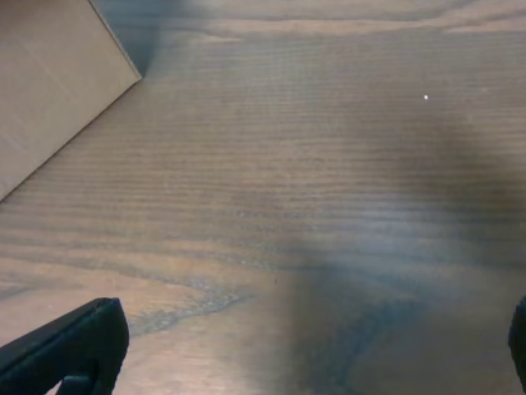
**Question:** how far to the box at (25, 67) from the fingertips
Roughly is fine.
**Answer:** 22cm

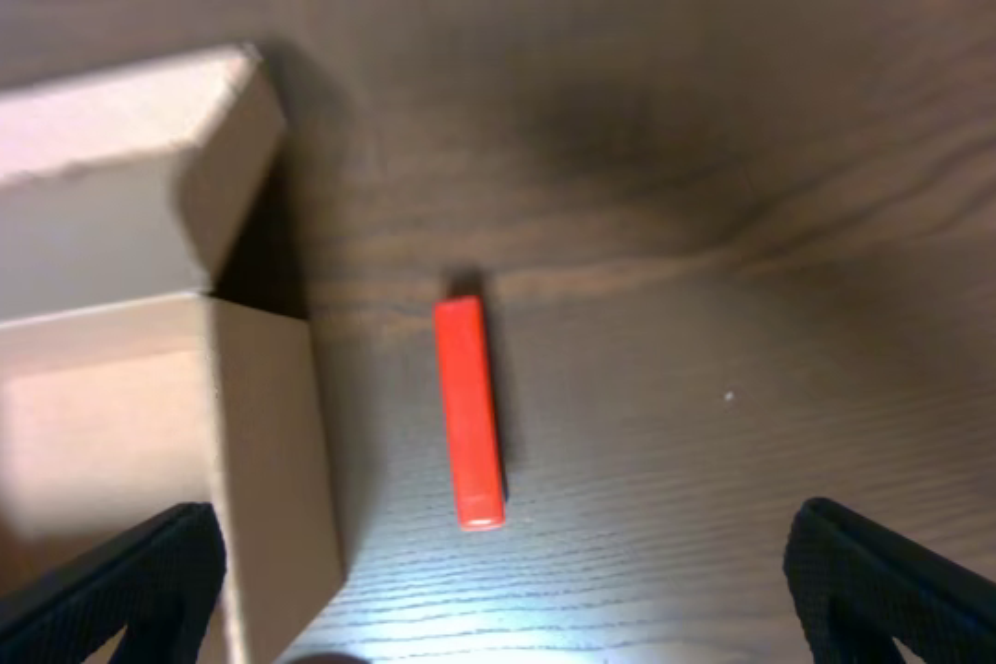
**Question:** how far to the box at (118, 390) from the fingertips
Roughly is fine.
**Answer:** 29cm

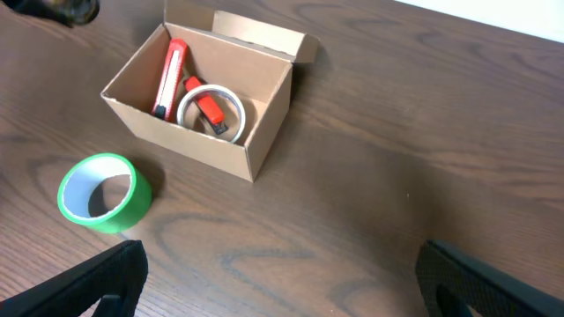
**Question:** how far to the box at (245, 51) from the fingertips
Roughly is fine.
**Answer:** 33cm

